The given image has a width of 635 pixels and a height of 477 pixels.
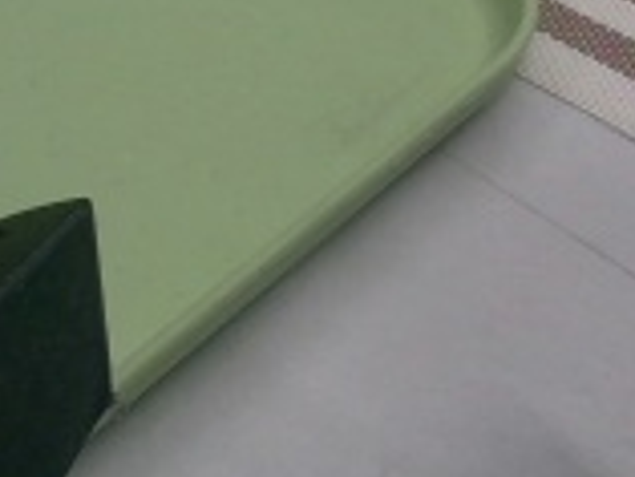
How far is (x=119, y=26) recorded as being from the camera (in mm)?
211

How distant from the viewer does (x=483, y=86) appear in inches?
7.05

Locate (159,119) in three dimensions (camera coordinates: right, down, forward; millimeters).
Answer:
(-34, -26, 194)

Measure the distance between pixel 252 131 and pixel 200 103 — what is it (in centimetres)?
1.5

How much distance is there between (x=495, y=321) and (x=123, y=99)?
0.314 feet

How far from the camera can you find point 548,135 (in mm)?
187

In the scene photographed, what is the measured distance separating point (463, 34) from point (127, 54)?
0.257 feet

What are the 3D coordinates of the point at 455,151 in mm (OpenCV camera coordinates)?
(30, -19, 185)

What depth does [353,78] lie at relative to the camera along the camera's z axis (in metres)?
0.198

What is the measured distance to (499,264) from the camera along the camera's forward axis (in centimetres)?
16.8

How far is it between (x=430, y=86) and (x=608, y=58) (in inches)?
1.71

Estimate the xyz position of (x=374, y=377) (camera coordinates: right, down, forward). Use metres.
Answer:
(0.010, 0.024, 0.156)

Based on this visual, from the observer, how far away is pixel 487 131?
0.617 ft

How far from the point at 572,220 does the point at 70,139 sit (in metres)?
0.106

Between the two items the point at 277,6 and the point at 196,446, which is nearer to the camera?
the point at 196,446

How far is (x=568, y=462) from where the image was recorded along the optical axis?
145 mm

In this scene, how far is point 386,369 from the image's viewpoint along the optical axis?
0.157 meters

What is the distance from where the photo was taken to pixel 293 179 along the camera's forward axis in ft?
0.597

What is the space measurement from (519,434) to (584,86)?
86mm

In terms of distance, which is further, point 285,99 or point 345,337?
point 285,99

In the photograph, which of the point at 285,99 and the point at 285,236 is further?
the point at 285,99
